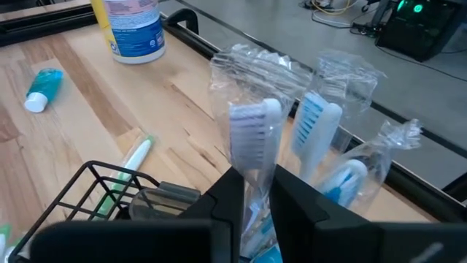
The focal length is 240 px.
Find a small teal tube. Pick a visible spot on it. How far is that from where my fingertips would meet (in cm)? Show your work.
Where the fingertips would meet: at (256, 173), depth ≈ 10.9 cm
Small teal tube: at (40, 87), depth ≈ 36.8 cm
Forward = object depth - fingertip depth = 36.8 - 10.9 = 25.9 cm
Right of the fingertips ≈ -31.3 cm
Down from the fingertips ≈ -8.9 cm
Total distance = √(forward² + right² + down²) = √(25.9² + (-31.3)² + (-8.9)²) = 41.6 cm
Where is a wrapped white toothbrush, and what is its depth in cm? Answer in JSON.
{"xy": [251, 128], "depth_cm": 8.5}
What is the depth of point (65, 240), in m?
0.04
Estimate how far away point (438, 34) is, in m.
2.06
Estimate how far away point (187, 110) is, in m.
0.37
